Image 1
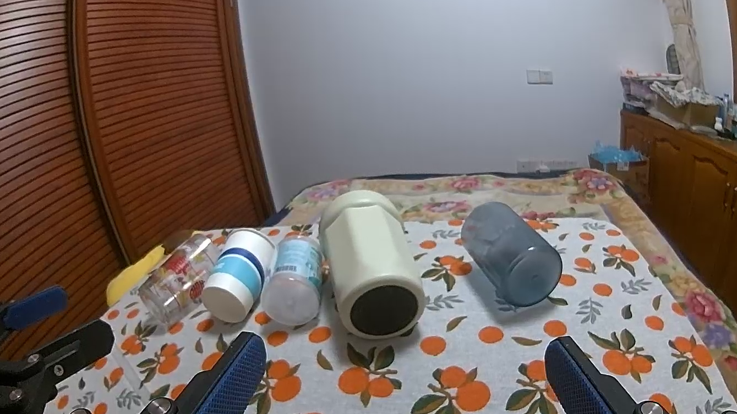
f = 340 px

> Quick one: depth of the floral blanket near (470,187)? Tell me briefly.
Maybe 1.361 m.
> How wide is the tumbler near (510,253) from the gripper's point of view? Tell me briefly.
The tumbler near (510,253): about 0.062 m.
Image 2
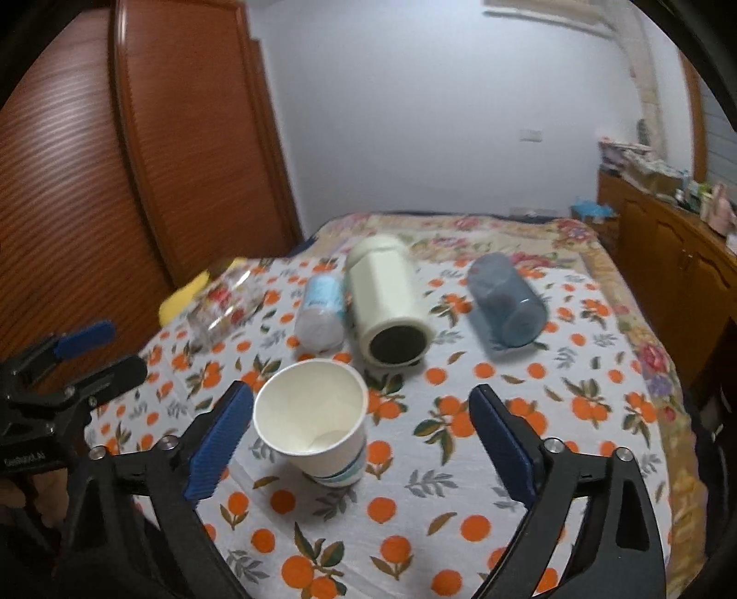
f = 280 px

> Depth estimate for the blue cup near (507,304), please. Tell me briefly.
Roughly 0.252 m.
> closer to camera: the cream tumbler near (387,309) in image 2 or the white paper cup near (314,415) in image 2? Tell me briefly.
The white paper cup, it seems.
